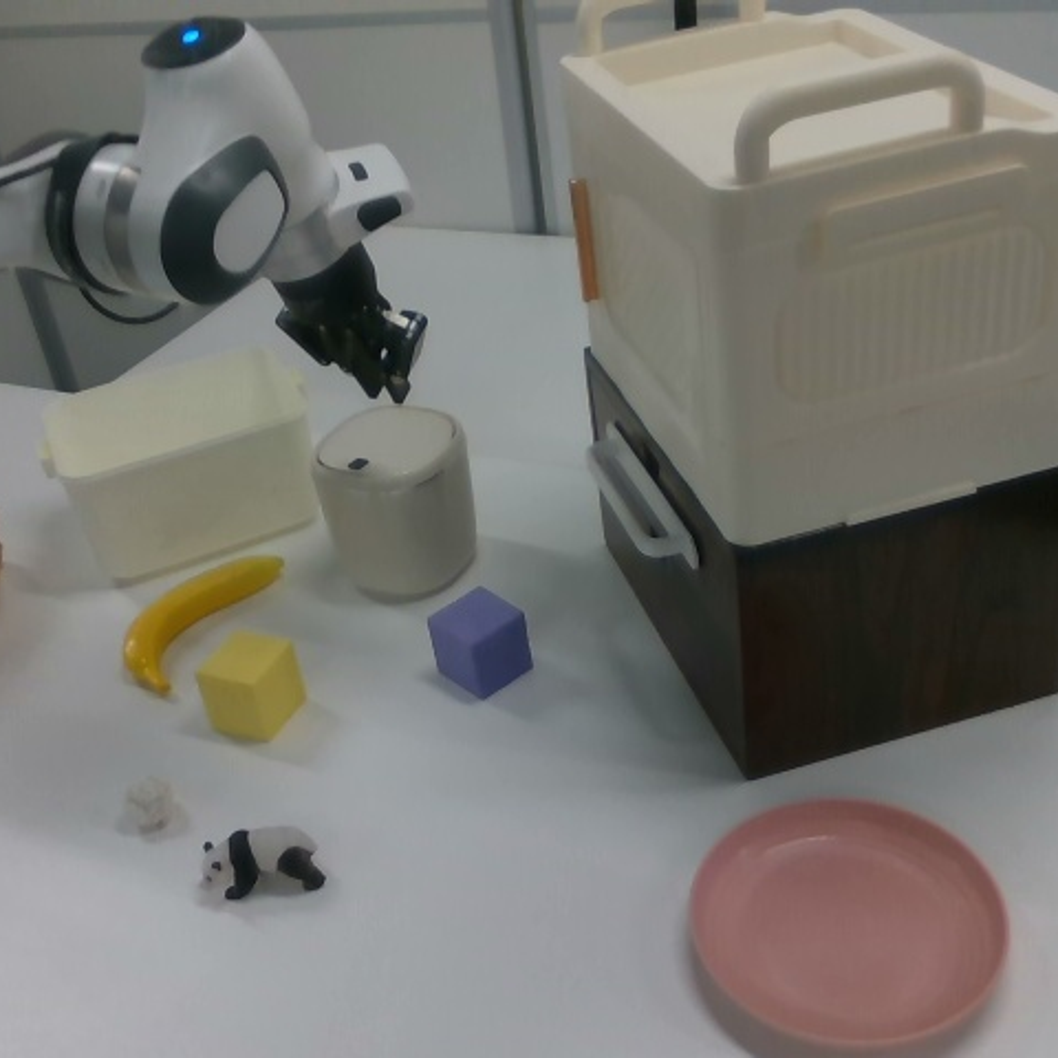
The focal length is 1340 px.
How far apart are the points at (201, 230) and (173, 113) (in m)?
0.08
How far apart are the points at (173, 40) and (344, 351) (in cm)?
29.7
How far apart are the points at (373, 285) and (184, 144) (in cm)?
21.9
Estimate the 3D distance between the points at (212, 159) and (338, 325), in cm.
23.2
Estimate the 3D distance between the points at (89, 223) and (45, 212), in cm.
3.8
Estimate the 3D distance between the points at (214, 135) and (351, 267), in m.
0.17
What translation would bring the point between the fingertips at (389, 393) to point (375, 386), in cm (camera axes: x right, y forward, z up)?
-1.1, 0.1, 0.6
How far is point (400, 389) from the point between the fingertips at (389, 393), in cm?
2.8
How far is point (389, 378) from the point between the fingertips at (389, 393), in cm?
4.6
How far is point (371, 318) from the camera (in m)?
1.03
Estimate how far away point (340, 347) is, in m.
1.08
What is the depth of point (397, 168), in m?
0.97
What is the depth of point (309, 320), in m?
1.01
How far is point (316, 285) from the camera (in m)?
0.98
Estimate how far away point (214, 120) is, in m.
0.84
